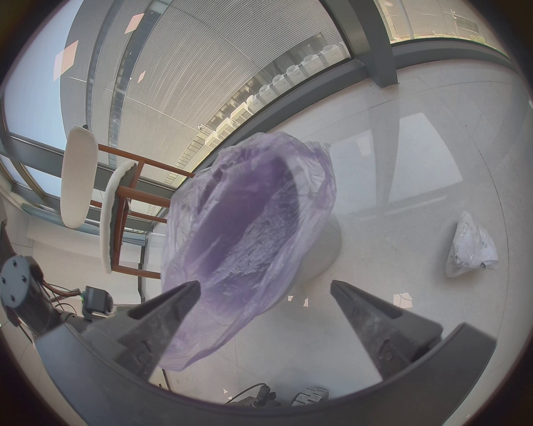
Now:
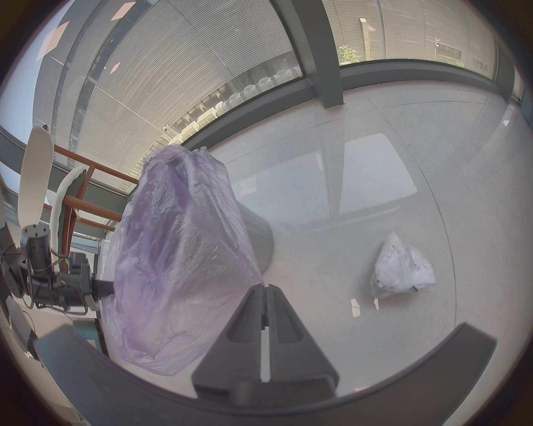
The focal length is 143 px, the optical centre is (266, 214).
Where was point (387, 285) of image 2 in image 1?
[464, 261]
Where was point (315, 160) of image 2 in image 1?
[382, 139]
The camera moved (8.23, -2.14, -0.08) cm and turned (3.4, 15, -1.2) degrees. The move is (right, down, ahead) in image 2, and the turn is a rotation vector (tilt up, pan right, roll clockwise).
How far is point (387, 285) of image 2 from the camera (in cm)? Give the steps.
Match in image 1: (464, 261)
Lens distortion: too large to triangulate
Depth by eye ≈ 16.1 cm
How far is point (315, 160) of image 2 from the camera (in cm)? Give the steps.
Match in image 1: (382, 139)
Lens distortion: too large to triangulate
Depth by eye ≈ 33.7 cm
